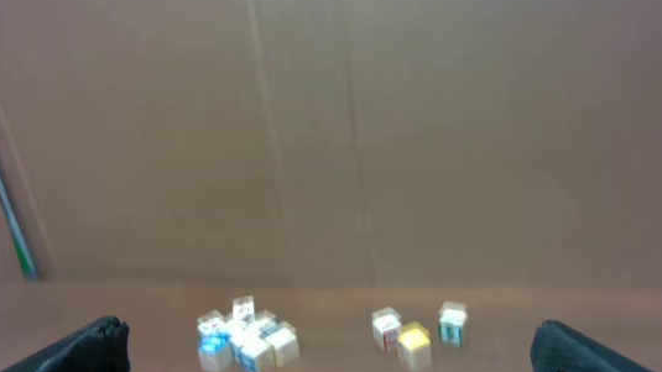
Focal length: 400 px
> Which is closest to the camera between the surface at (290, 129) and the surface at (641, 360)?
surface at (641, 360)
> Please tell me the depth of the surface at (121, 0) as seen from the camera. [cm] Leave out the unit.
68.5
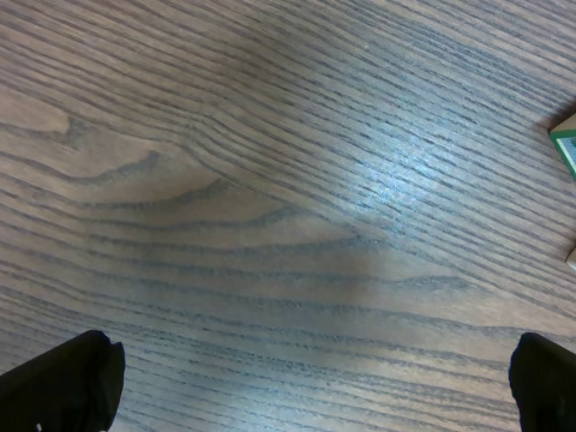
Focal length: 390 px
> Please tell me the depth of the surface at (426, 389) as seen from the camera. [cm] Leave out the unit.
18.1
